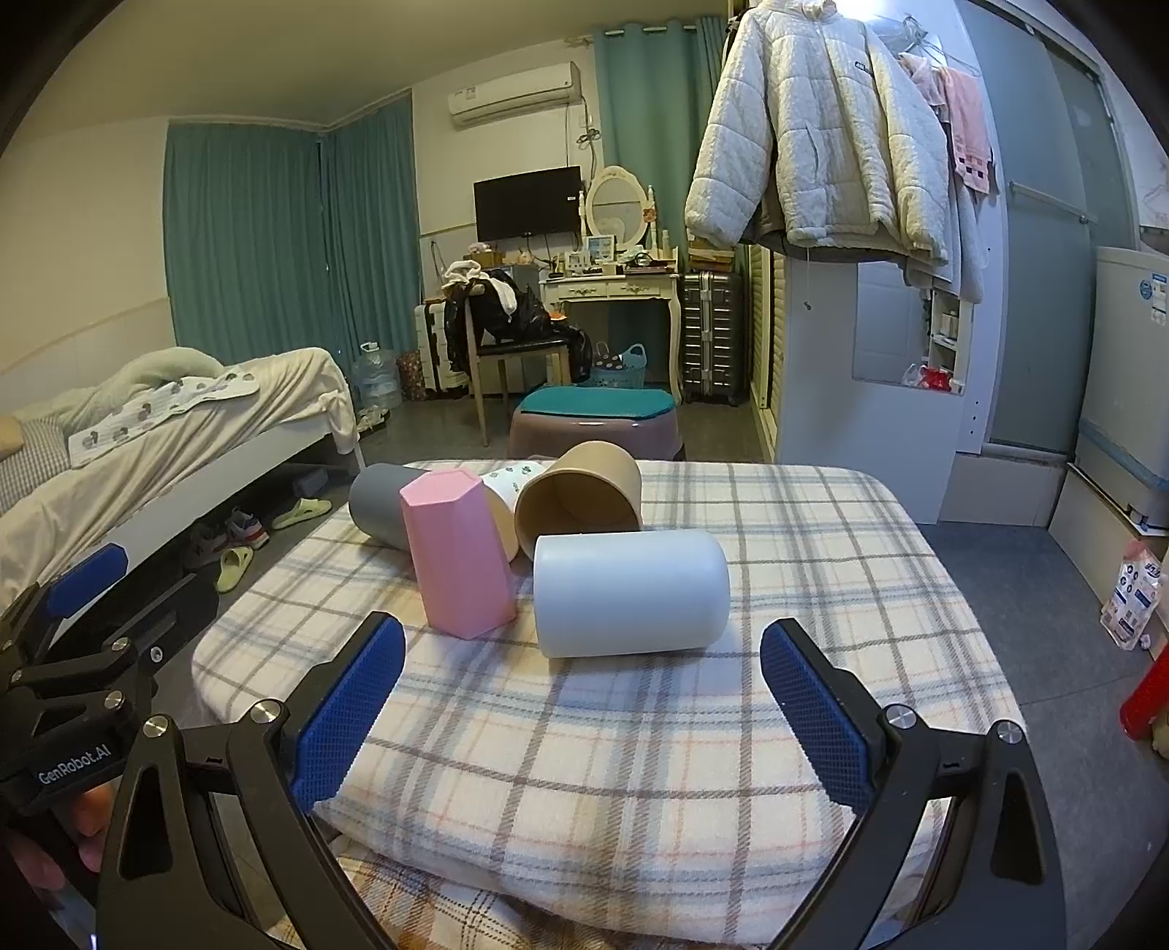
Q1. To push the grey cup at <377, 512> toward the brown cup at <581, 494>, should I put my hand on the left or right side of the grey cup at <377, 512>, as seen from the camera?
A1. Left.

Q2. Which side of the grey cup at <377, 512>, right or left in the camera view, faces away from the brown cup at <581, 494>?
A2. Left.

